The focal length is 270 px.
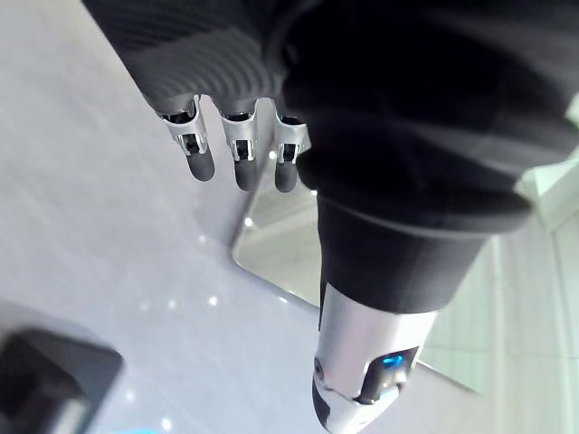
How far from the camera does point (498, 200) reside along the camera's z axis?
0.054 meters

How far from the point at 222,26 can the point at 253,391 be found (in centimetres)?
17.0

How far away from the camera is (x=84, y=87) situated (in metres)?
0.140

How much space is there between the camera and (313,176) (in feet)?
0.209

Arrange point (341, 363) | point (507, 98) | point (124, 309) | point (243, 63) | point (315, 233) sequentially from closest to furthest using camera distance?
point (507, 98) < point (243, 63) < point (341, 363) < point (124, 309) < point (315, 233)

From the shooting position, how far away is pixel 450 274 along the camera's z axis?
60 millimetres

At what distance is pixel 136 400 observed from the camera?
0.411ft

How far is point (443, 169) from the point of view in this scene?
0.173 ft

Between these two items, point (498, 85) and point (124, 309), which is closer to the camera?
point (498, 85)

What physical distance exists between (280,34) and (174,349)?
144 millimetres

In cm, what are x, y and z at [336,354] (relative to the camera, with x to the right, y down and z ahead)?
(1.3, 4.3, 9.0)

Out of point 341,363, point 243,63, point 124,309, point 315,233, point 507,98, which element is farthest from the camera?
point 315,233

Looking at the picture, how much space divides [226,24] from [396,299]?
0.075 meters

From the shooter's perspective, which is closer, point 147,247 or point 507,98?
point 507,98

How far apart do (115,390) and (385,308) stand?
12.9 cm

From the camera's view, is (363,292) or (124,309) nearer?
(363,292)

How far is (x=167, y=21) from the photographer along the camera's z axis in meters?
0.063

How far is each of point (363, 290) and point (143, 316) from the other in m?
0.116

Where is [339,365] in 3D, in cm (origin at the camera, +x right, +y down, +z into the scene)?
(1.4, 4.7, 9.0)

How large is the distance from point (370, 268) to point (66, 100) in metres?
0.165

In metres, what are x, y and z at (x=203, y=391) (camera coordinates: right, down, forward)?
(-0.049, 0.087, 0.142)

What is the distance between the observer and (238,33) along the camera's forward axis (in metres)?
0.065

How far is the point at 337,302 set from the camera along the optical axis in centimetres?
7.9
